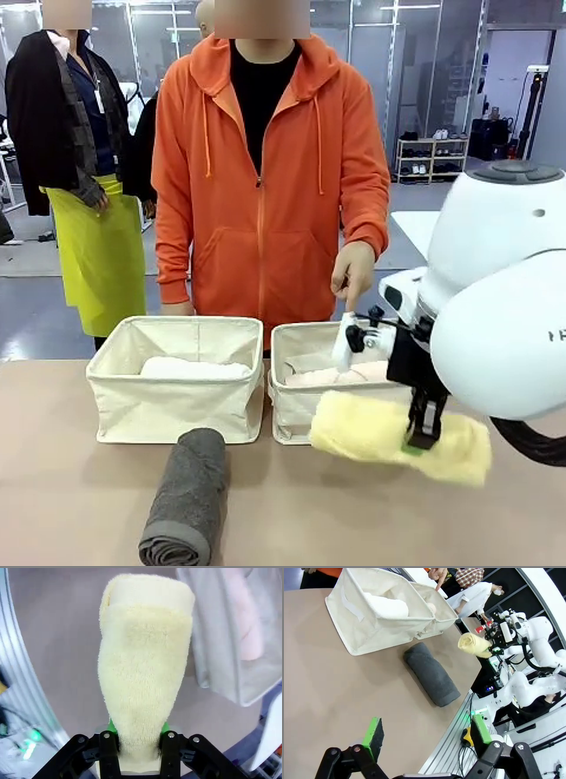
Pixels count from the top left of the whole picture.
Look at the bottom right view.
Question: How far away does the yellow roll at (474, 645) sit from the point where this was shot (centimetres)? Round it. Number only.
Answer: 60

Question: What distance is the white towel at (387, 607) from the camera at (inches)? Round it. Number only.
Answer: 17

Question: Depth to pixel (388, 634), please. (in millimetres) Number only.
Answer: 411

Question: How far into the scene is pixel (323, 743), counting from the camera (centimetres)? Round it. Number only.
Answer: 23

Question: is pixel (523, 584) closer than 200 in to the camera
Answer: yes

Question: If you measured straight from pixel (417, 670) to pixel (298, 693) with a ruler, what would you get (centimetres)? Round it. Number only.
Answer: 33

